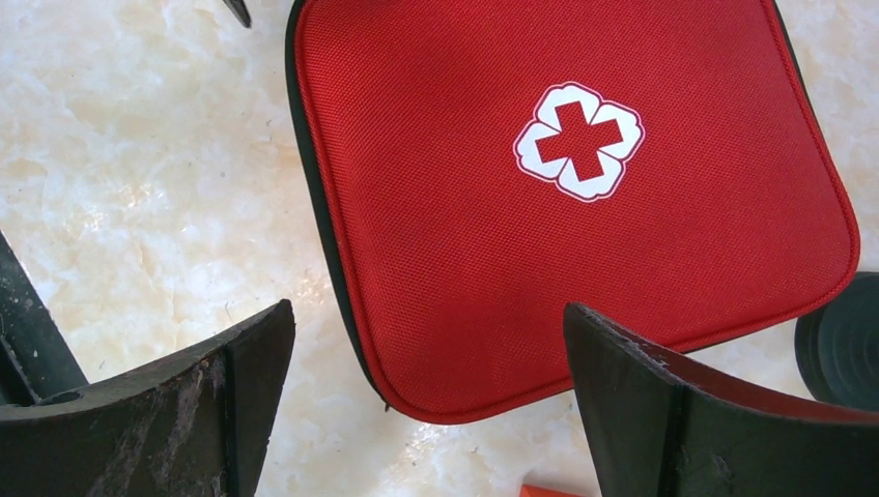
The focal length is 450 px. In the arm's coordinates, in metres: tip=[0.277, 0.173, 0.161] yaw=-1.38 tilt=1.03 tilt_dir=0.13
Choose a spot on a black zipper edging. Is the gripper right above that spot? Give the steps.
Black zipper edging: at (294, 92)
Going straight down, the gripper lands at: (417, 315)
Error right in the picture ≈ -0.059 m
Error up in the picture ≈ 0.103 m
Picture right, in the arm's axes = (cos(yaw), sin(yaw)) = (cos(-1.38), sin(-1.38)) = (0.190, -0.982)
Picture up, in the arm's axes = (-sin(yaw), cos(yaw)) = (0.982, 0.190)
Move = error right × picture right + error up × picture up = -0.059 × (0.190, -0.982) + 0.103 × (0.982, 0.190) = (0.090, 0.078) m
Target = tip + move = (0.277, 0.173) + (0.090, 0.078) = (0.367, 0.251) m
Distance to move = √(0.090² + 0.078²) = 0.119 m
Lined up (within 0.02 m)? 0.119 ≥ 0.02, so no
